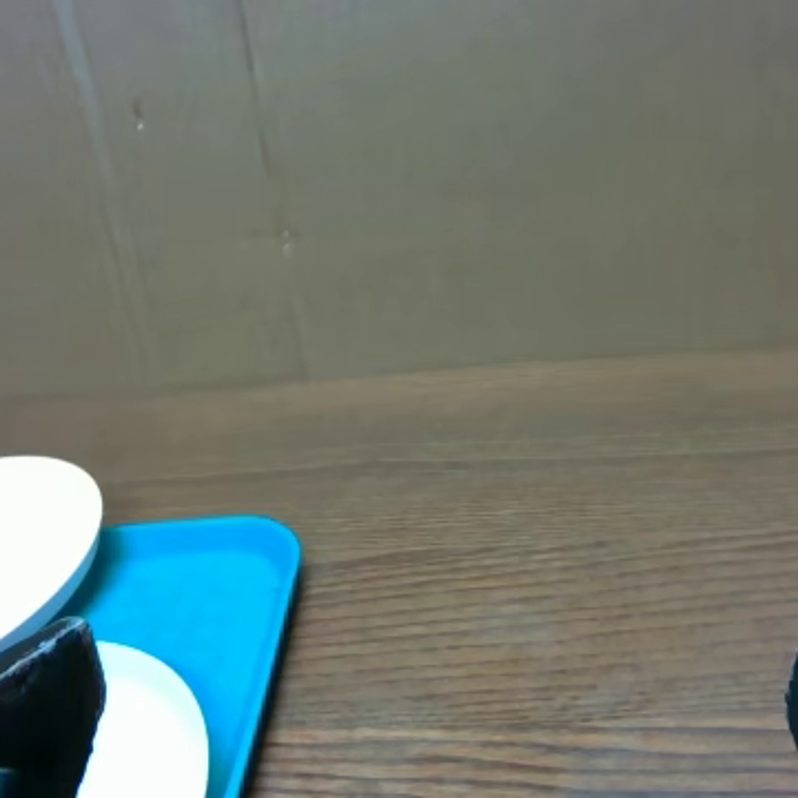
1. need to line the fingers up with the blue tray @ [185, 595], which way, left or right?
left
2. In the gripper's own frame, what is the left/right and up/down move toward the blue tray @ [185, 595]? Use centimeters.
14.1 left, 19.0 down
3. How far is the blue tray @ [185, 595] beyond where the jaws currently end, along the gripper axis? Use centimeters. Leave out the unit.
23.8
